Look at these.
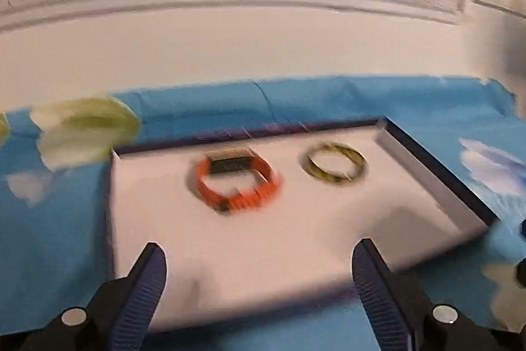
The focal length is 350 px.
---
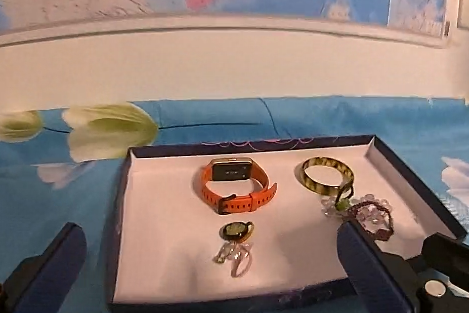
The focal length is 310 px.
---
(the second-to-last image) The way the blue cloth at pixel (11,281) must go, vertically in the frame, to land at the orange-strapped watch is up.
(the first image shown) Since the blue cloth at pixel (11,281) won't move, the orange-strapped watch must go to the left in the image to meet it.
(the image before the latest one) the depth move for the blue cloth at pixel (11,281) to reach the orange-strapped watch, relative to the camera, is farther
